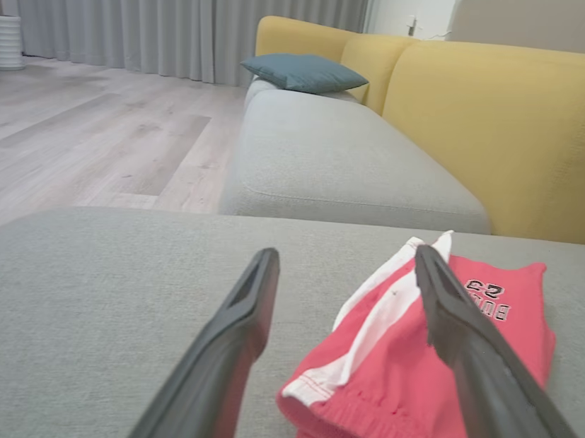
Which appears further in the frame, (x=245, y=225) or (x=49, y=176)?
(x=49, y=176)

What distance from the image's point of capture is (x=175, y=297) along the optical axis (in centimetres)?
30.9

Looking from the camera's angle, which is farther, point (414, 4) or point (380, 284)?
point (414, 4)

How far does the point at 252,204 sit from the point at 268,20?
8.196 ft

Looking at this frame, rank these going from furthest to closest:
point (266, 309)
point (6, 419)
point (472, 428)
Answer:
point (6, 419), point (266, 309), point (472, 428)

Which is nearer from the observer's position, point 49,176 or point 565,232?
point 565,232

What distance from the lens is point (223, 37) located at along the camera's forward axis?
11.117 ft

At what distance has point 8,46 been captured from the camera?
105.20 inches

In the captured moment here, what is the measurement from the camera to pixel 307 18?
332.9 centimetres

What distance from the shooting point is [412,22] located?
2121 millimetres

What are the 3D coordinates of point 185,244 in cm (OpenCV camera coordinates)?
(-11.3, 2.7, 39.2)

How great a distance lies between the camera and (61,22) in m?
3.27

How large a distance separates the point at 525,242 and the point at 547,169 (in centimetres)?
21.7

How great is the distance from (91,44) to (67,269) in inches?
149.12

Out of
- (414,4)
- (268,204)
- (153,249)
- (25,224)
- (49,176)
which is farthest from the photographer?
(414,4)

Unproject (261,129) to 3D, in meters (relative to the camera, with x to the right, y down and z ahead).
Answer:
(-0.079, -0.235, 0.936)

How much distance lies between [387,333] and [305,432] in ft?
0.25

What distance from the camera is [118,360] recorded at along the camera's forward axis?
9.85 inches

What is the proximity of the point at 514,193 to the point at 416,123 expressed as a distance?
1.966 feet

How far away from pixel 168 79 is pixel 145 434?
3.72 meters

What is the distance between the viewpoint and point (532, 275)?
1.036 ft

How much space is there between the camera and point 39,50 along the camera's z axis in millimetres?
3371

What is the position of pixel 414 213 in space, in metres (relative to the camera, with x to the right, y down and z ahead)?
(0.237, -0.011, 0.652)
